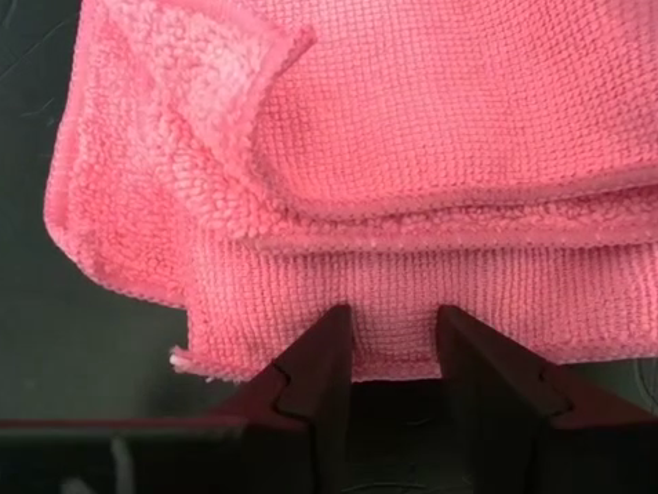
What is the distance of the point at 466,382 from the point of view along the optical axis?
0.08 metres

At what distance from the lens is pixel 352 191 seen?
0.09 m

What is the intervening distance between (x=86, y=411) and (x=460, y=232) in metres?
0.10

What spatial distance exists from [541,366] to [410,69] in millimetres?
70

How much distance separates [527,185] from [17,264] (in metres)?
0.12

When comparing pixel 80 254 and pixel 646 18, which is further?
pixel 80 254

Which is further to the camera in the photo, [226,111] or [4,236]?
[4,236]

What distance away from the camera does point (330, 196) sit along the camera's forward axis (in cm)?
9.3

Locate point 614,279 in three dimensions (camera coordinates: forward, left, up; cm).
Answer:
(9.5, -6.3, -0.7)

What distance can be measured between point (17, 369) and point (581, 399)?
126 millimetres

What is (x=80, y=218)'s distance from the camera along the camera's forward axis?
0.10 meters

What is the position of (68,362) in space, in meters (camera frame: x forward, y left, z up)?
(0.115, 0.065, -0.029)

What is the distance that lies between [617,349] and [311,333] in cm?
6.8

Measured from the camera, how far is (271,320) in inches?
4.14

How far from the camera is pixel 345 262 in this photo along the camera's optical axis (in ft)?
0.34

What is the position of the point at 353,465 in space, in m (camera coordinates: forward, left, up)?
(0.112, -0.006, -0.056)

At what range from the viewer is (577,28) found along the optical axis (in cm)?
9.0

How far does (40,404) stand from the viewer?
11.3 cm

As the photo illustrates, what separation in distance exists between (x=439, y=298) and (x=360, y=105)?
0.05 meters

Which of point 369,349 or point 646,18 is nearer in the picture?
point 646,18

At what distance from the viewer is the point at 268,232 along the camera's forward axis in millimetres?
93
